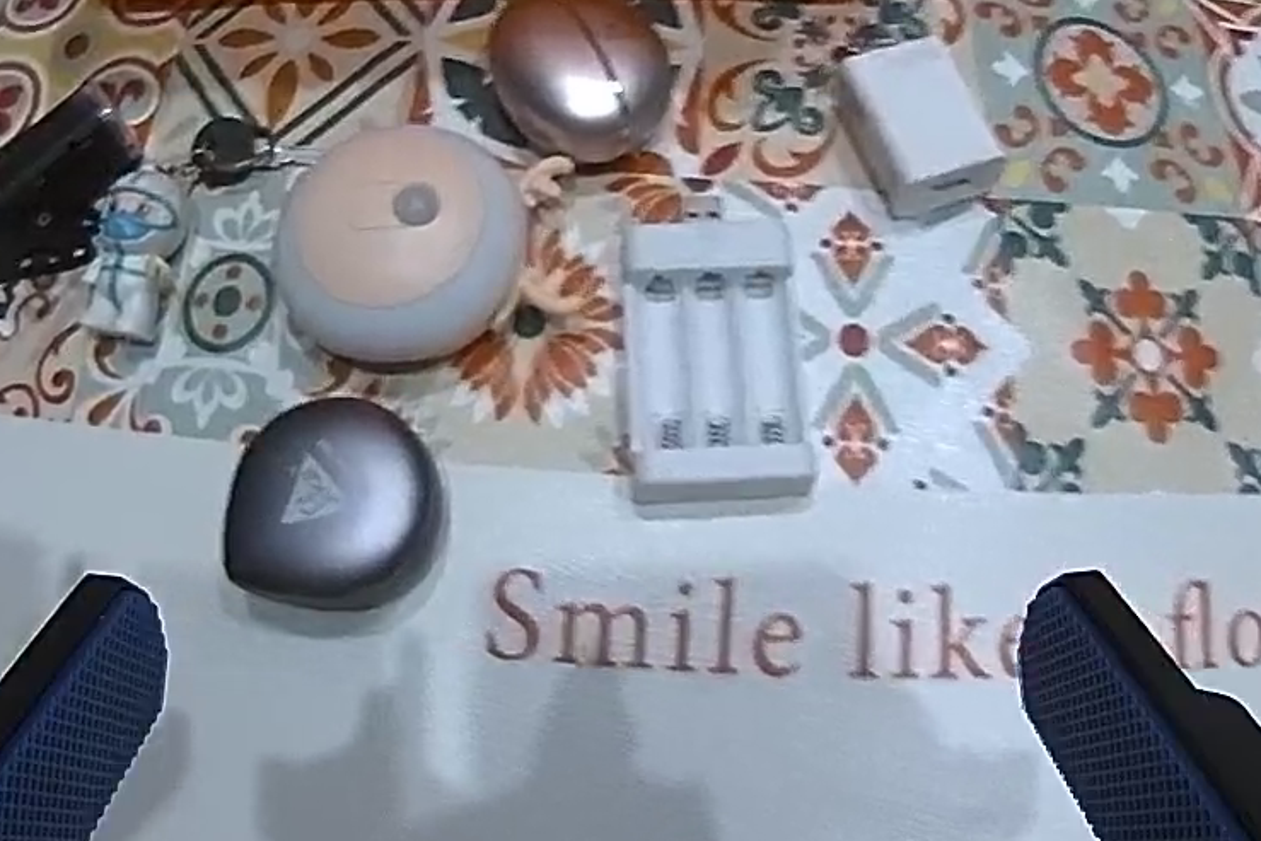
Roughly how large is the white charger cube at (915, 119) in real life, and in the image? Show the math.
Physical size ≈ 5.3 cm
Edges: (880, 49), (959, 206)
Size in pixels = √((959 - 880)² + (206 - 49)²) = 176 px
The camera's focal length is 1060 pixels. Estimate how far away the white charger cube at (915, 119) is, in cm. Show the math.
Distance = focal length × physical size / size in pixels = 1060 × 5.3 / 176 = 31.9 cm
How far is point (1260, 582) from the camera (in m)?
0.25
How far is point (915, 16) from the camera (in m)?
0.34
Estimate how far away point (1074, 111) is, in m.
0.32
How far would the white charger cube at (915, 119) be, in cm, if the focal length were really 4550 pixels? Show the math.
Distance = focal length × physical size / size in pixels = 4550 × 5.3 / 176 = 137.0 cm
